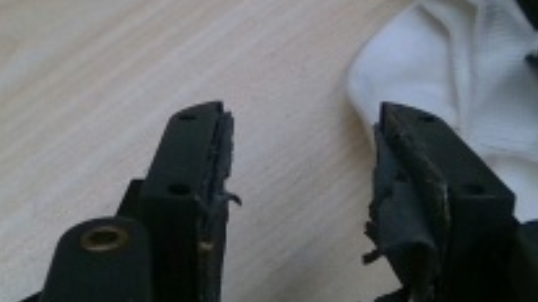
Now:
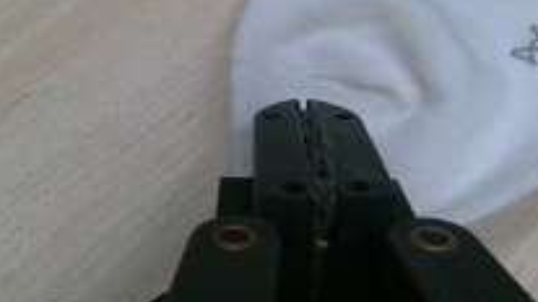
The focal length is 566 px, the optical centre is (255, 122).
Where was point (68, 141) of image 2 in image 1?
hidden
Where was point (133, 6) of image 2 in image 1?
[253, 84]
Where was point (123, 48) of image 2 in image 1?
[245, 118]
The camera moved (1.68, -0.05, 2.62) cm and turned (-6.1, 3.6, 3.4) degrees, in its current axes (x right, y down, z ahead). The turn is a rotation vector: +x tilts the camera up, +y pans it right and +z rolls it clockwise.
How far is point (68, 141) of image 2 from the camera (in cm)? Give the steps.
Same point in image 1: hidden, so can't triangulate
Estimated depth ~ 11.7 cm
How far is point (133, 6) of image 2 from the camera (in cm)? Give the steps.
Same point in image 1: (253, 84)
Lens distortion: small
Without the rotation = (253, 84) rotated by (6.1, -3.6, -3.4) degrees = (213, 24)
Shift in x = 213 - 133 = 80 px
Pixels from centre = 213 - 255 = -42 px
Depth = (focal length * move right - pixels from centre * move ahead) / shift = (566 * 1.68 - (-42) * 2.62) / 80 = (950.88 - (-110.04)) / 80 = 1060.92 / 80 = 13.3 cm
